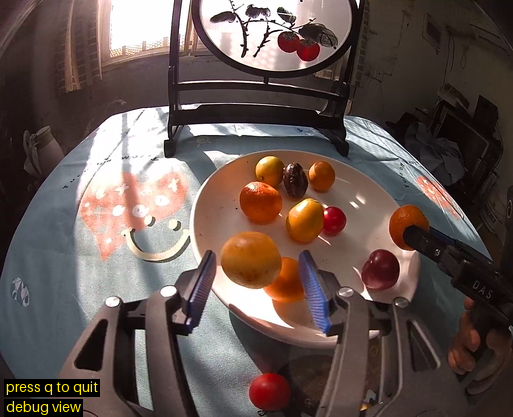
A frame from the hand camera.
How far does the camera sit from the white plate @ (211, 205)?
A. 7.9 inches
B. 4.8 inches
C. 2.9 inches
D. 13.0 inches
A. 7.9 inches
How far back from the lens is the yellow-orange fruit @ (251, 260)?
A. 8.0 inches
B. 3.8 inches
B. 3.8 inches
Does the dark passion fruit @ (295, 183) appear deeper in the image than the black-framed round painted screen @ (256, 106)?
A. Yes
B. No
B. No
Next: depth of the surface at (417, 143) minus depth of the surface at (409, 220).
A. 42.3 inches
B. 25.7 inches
B. 25.7 inches
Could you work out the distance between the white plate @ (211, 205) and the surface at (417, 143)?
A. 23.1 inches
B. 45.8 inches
B. 45.8 inches
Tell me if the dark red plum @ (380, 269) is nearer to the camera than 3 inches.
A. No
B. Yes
A. No
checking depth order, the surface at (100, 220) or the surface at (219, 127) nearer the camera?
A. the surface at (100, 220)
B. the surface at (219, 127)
A. the surface at (100, 220)
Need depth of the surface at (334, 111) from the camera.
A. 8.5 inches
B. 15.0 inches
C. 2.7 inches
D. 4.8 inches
B. 15.0 inches
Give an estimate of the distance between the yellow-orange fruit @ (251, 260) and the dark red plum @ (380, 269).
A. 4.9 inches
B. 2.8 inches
A. 4.9 inches
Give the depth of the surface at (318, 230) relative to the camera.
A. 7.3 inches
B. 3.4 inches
A. 7.3 inches
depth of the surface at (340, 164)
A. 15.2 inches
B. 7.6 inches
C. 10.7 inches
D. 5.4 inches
C. 10.7 inches
